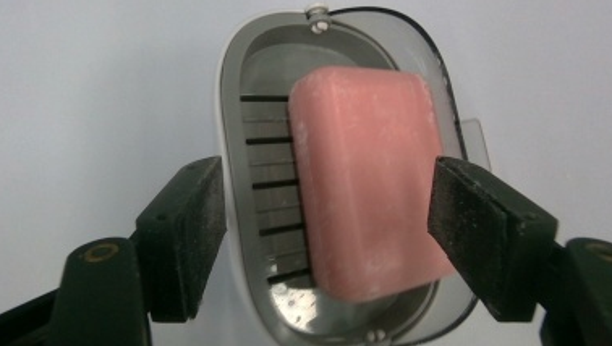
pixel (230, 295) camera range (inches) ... 7
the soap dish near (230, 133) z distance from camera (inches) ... 5
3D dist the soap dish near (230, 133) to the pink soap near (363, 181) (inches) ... 2
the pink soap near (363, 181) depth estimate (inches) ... 5
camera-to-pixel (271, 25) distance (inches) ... 5
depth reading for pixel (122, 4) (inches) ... 7
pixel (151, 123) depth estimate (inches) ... 7
